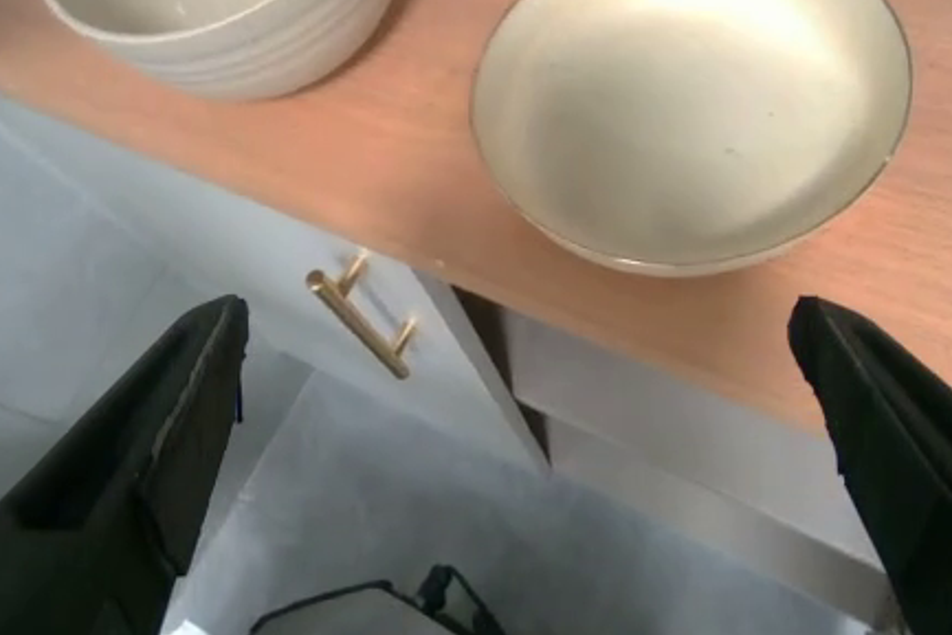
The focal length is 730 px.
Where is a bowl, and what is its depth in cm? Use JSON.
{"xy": [695, 82], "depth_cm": 26.2}
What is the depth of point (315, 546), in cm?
102.8
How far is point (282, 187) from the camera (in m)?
0.276
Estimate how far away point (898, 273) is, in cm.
22.2
